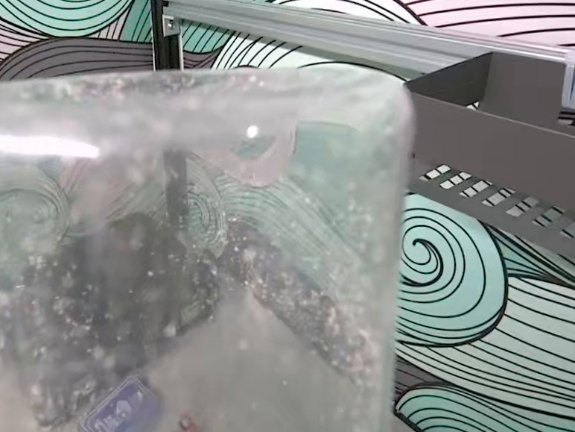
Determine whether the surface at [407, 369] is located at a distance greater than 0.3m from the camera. yes
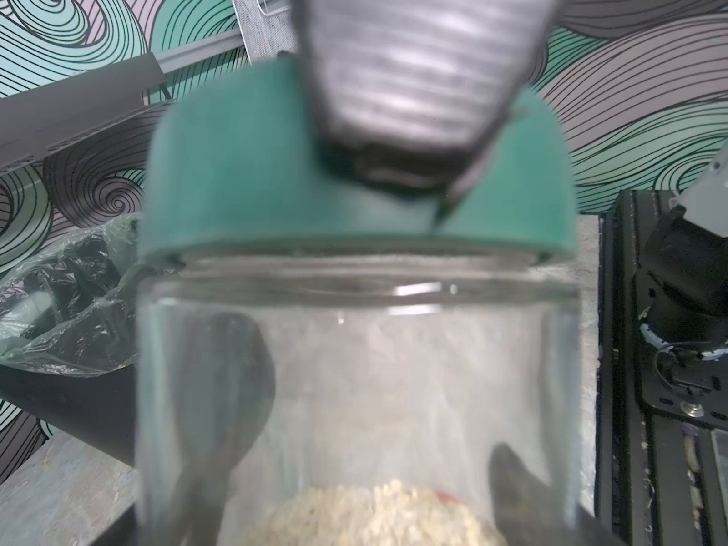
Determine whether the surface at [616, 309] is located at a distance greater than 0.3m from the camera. yes
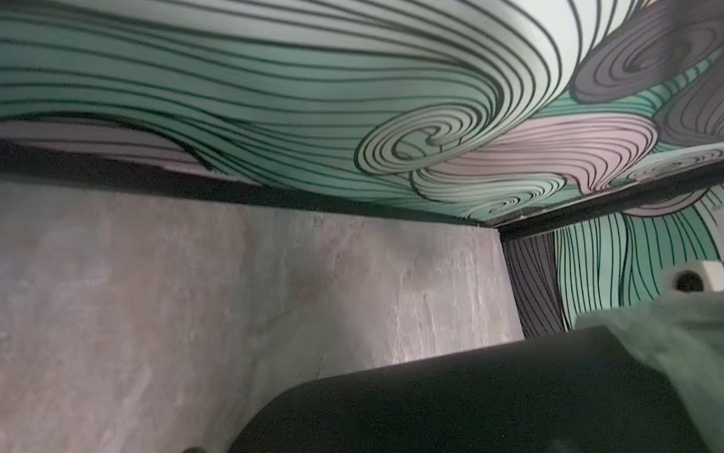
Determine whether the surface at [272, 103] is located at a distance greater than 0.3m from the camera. no
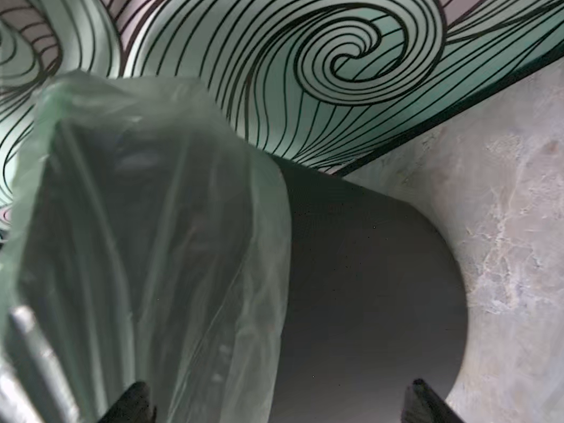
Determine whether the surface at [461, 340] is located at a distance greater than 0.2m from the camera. yes
